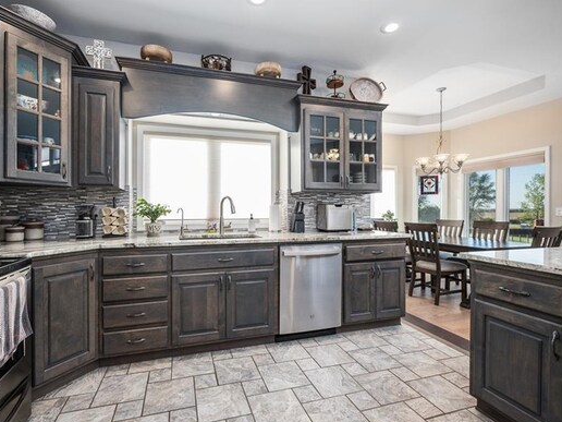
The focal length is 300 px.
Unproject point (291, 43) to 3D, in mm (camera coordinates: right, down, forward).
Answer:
(86, -1623, 2906)

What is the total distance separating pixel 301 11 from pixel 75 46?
1.80 metres

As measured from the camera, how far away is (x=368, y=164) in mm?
3448

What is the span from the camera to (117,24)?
247cm

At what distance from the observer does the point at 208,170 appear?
3273mm

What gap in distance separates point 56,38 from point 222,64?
1.36m

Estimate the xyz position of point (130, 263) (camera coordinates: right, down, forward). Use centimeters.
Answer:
(-114, 39, 211)

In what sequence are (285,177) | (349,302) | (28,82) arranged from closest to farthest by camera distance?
1. (28,82)
2. (349,302)
3. (285,177)

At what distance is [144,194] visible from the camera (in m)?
2.96

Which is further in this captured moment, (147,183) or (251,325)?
(147,183)

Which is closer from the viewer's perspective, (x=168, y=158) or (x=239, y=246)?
(x=239, y=246)

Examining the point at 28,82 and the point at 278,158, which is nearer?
the point at 28,82

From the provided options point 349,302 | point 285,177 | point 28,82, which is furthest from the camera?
point 285,177

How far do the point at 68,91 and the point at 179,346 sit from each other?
215 cm

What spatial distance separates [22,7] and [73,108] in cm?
70

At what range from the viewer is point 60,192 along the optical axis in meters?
2.44

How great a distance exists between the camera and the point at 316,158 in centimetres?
321

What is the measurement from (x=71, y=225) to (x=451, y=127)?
20.8 ft

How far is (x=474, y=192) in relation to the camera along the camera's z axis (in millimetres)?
5783

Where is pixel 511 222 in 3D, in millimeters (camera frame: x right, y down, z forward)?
(3708, 202, 5160)

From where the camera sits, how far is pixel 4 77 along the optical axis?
180 centimetres

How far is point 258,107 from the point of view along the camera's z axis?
2962mm

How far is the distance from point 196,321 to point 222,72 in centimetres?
226
